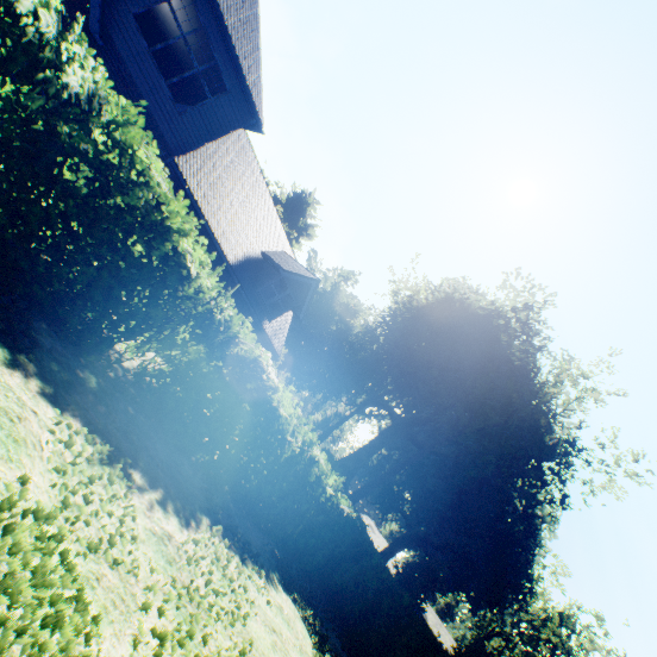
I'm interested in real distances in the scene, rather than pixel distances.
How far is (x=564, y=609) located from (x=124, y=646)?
227 feet

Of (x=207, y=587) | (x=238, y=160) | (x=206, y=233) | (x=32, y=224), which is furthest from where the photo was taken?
(x=238, y=160)

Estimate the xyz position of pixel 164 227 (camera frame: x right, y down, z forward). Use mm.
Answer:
(-2246, -1374, 5131)

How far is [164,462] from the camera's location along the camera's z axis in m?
6.05

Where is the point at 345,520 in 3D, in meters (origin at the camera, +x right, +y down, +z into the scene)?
(0.51, 6.01, 11.94)

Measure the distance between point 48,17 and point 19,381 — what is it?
11.6 feet

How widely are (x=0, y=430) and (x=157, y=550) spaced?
2469 mm

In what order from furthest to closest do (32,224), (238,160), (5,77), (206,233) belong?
(238,160)
(206,233)
(32,224)
(5,77)

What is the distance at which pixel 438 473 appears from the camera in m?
44.4

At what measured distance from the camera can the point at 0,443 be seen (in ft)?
9.42

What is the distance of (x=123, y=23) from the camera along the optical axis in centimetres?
1113

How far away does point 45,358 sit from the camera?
4.32m

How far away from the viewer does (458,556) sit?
162ft

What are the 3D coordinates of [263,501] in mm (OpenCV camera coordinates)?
(-1627, 4291, 9388)

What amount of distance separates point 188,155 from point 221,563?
44.7ft

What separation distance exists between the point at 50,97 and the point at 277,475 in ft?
28.4

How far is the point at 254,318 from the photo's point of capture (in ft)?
59.4

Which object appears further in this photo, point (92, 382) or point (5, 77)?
point (92, 382)

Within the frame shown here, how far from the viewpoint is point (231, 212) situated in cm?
1674

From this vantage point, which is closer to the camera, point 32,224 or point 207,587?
point 32,224

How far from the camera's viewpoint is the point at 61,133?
4.45 metres

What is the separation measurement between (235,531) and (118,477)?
3.61 m

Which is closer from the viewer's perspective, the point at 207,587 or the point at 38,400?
the point at 38,400
